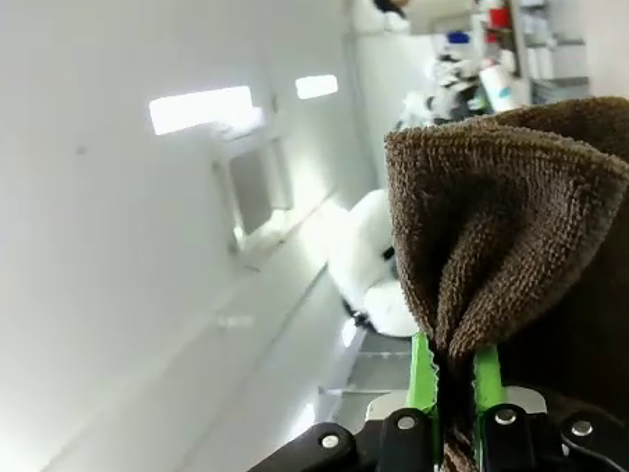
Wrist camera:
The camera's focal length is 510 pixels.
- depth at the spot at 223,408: 9.0 ft
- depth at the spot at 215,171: 9.5 ft
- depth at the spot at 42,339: 5.5 ft
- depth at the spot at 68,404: 5.8 ft
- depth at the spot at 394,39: 18.3 ft
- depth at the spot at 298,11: 14.1 ft
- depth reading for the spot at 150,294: 7.5 ft
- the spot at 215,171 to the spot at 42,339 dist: 4.9 ft
